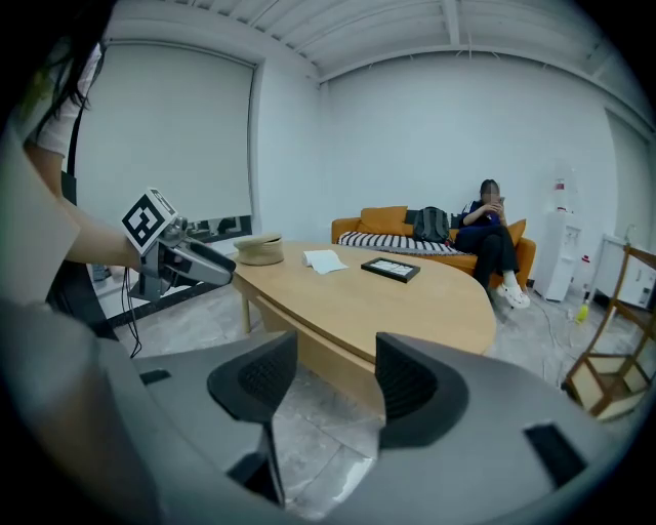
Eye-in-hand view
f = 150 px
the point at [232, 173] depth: 1.281 metres
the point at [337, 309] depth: 0.285 metres
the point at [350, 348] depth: 0.206 metres
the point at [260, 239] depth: 0.480 metres
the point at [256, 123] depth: 1.214 metres
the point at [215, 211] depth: 1.244 metres
